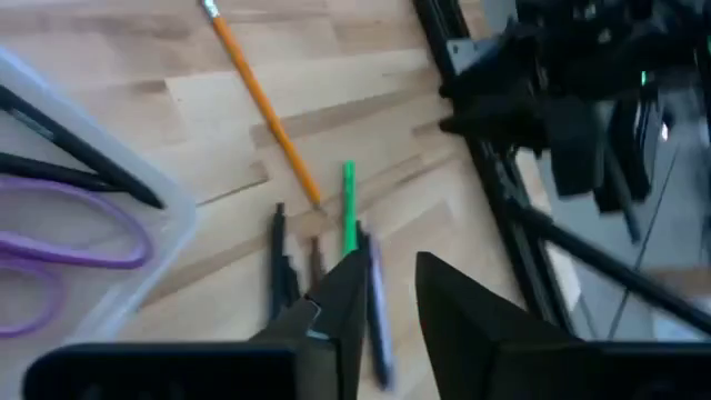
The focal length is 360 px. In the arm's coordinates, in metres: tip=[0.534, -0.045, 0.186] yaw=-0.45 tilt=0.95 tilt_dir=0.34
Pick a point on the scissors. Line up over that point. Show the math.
Scissors: at (67, 228)
Spot straight below the gripper: (201, 284)
Offset right in the picture ≈ -0.068 m
Offset up in the picture ≈ 0.025 m
Picture right, in the arm's axes = (cos(yaw), sin(yaw)) = (cos(-0.45), sin(-0.45)) = (0.900, -0.435)
Picture up, in the arm's axes = (-sin(yaw), cos(yaw)) = (0.435, 0.900)
Move = offset right × picture right + offset up × picture up = -0.068 × (0.900, -0.435) + 0.025 × (0.435, 0.900) = (-0.050, 0.052) m
Target = tip + move = (0.534, -0.045) + (-0.050, 0.052) = (0.484, 0.007) m
Distance to move = √((-0.050)² + 0.052²) = 0.072 m
Lined up to begin with (within 0.02 m)? 0.072 ≥ 0.02, so no
